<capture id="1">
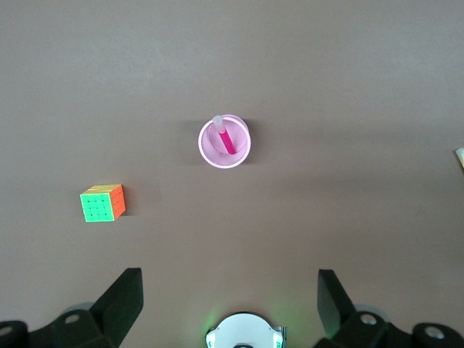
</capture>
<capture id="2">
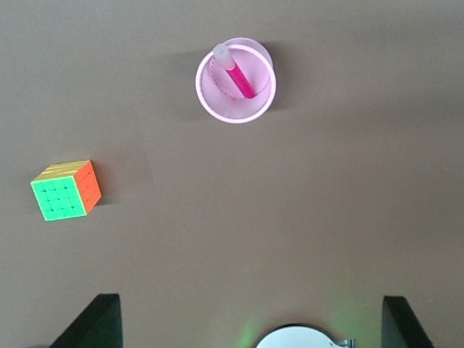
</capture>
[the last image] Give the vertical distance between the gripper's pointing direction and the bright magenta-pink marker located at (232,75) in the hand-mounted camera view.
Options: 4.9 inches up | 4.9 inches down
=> 4.9 inches up
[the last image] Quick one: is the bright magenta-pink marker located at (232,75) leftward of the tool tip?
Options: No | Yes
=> Yes
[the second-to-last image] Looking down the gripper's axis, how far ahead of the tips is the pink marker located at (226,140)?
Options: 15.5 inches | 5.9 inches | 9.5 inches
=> 15.5 inches
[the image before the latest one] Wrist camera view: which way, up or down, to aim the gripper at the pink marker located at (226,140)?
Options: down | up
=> up
